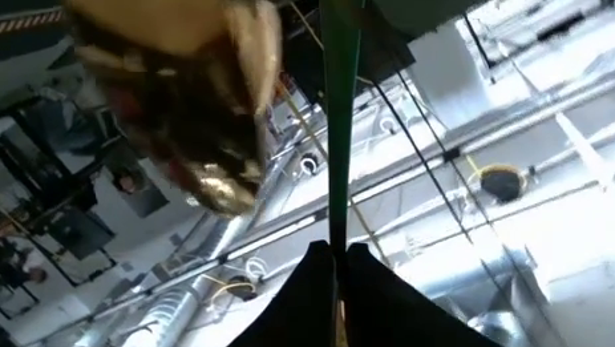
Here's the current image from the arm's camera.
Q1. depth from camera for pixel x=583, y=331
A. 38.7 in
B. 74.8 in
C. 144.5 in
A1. B. 74.8 in

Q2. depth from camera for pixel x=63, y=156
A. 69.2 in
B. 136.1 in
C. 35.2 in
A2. B. 136.1 in

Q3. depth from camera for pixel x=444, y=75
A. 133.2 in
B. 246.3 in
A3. A. 133.2 in

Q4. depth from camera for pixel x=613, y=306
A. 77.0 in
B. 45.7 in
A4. A. 77.0 in

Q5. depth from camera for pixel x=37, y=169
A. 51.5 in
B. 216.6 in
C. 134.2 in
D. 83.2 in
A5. C. 134.2 in

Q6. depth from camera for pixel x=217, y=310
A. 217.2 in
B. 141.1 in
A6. B. 141.1 in

